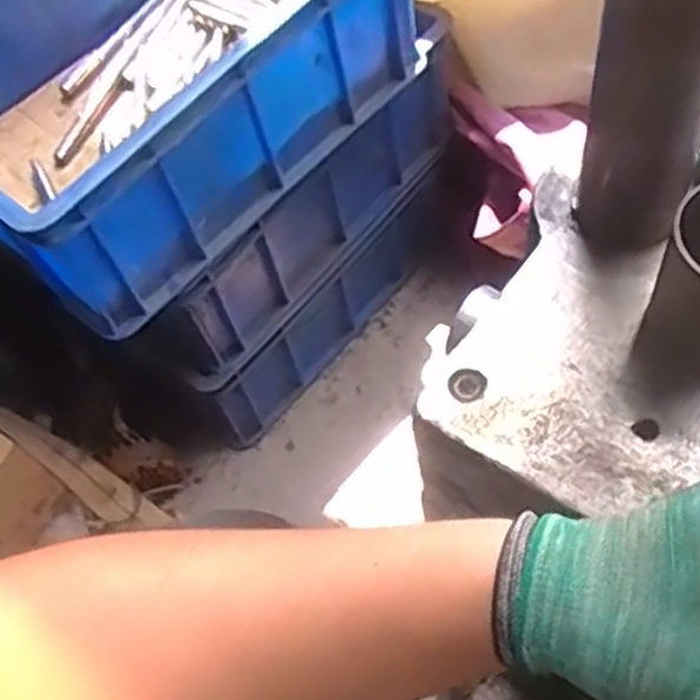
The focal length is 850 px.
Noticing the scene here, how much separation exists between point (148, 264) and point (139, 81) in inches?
9.39

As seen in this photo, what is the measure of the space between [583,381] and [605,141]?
0.431 ft

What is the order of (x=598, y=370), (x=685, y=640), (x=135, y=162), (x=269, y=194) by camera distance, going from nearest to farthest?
1. (x=685, y=640)
2. (x=598, y=370)
3. (x=135, y=162)
4. (x=269, y=194)

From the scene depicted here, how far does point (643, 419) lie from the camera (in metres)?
0.450

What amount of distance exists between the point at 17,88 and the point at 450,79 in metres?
0.418

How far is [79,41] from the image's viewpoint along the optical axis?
35.05 inches

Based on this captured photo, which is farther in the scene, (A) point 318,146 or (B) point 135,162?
(A) point 318,146

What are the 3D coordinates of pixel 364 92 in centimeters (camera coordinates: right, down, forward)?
(1.8, -22.6, 80.1)

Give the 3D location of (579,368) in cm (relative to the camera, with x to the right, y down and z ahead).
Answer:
(13.1, 1.1, 47.3)

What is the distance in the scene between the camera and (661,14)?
40.2 cm

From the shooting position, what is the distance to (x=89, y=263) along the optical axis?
66.6 centimetres

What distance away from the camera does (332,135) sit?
789mm

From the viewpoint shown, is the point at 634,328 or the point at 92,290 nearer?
the point at 634,328

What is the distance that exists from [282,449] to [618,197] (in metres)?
0.559

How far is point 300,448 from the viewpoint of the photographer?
3.158ft

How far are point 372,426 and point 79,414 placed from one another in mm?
308

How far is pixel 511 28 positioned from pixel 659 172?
489 millimetres

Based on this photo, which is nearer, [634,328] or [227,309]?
[634,328]

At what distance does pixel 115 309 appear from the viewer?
2.310 feet

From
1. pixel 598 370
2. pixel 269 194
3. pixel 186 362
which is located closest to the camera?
pixel 598 370

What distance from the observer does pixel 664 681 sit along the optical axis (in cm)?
23.5

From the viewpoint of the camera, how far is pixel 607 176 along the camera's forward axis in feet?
1.595

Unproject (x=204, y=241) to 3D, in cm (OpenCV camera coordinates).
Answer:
(-11.5, -8.5, 73.9)
